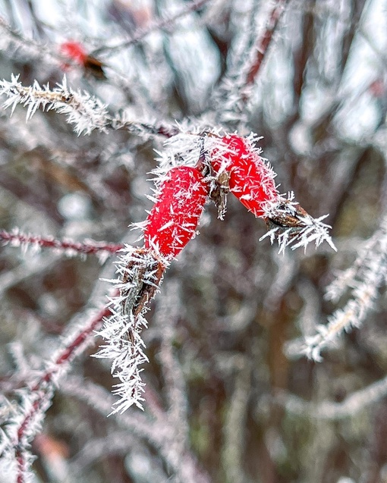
The distance from the camera to the red berry near <176, 211> is 11.5 centimetres.
The point at <60, 245> has a depth from the camera of 13.6 centimetres.
In camera coordinates, the point at <237, 104> has a depth of 15.4 centimetres.
The red berry near <176, 211> lies at a distance from the point at <241, 79> of about 5.4 centimetres.
The distance between the lens and the point at <241, 79> is 15.5 centimetres.
